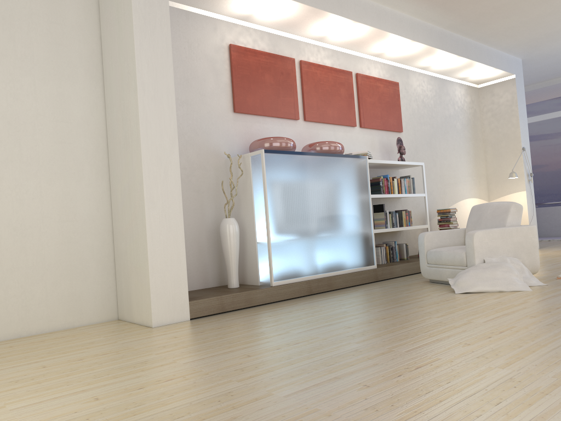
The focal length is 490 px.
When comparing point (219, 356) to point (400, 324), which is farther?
point (400, 324)

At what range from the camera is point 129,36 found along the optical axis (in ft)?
13.7

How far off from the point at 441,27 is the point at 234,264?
4.99 meters

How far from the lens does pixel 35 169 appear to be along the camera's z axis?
165 inches

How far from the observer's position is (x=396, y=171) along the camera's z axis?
753 centimetres

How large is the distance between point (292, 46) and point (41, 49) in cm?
310

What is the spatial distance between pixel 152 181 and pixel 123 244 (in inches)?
28.3

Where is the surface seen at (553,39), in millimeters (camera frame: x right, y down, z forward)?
(4627, -2891, 8231)

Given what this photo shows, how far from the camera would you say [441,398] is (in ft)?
6.52

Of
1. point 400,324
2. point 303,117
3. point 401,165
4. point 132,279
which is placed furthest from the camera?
point 401,165

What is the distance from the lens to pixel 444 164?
27.7ft

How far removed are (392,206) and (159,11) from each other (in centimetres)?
450

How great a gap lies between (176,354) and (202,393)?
85 centimetres

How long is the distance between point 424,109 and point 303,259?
4.31 m

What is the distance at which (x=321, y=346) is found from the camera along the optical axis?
2.99m

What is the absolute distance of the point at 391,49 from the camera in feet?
23.4

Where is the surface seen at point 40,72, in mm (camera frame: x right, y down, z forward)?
(-2117, -1219, 4282)

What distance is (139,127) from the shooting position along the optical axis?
4.08 m

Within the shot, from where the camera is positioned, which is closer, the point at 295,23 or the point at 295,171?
the point at 295,171

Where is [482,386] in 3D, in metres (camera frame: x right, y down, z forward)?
(0.87, 0.76, 2.10)

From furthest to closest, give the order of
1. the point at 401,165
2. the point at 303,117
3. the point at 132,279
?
the point at 401,165
the point at 303,117
the point at 132,279

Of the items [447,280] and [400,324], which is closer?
[400,324]

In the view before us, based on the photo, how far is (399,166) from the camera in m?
7.18
